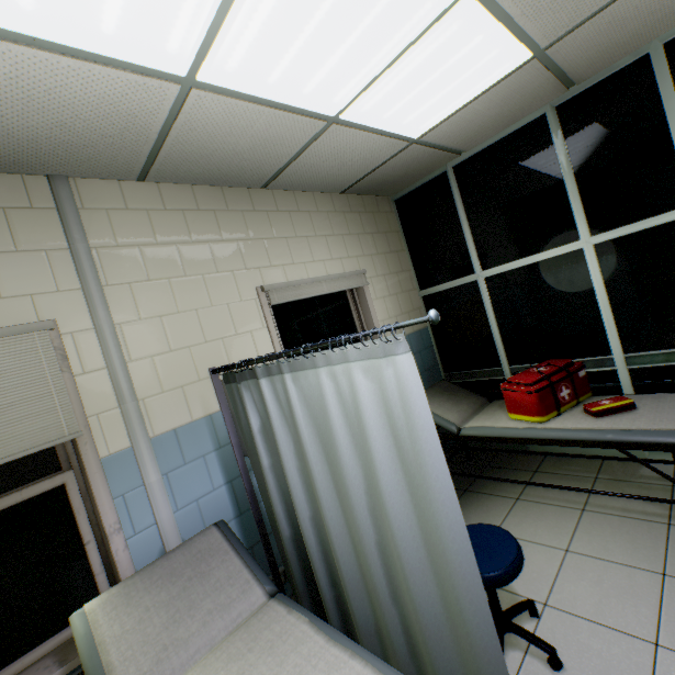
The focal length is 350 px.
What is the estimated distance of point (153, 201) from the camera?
2469 mm

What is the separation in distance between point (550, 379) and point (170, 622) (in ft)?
9.76

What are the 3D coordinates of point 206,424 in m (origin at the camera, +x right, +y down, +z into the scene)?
(-0.92, 0.61, 2.46)

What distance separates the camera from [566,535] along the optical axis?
8.53ft

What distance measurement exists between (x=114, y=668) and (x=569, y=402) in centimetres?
329

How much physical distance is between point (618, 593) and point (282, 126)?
3.48 meters

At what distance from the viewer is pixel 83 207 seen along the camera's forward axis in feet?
7.16

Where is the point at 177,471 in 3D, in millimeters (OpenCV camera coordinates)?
(-1044, 871, 2289)

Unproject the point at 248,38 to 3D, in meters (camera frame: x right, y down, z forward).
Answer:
(-0.40, -1.33, 1.55)

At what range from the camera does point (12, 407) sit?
1778 millimetres

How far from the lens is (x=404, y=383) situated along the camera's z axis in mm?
1230

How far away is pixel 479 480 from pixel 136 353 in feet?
11.1

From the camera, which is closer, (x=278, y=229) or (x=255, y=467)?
(x=255, y=467)

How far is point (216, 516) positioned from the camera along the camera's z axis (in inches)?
94.7

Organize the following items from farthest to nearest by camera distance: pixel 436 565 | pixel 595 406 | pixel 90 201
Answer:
pixel 595 406 → pixel 90 201 → pixel 436 565

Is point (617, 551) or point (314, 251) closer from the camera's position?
point (617, 551)

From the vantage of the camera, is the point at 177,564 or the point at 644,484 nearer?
the point at 177,564

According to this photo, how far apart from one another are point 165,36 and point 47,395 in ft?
5.98

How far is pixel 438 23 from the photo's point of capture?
1.80m

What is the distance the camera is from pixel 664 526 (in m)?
2.43

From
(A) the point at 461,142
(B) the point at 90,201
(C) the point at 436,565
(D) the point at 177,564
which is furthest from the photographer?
(A) the point at 461,142

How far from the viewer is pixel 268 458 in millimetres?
2012

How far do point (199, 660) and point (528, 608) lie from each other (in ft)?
5.82
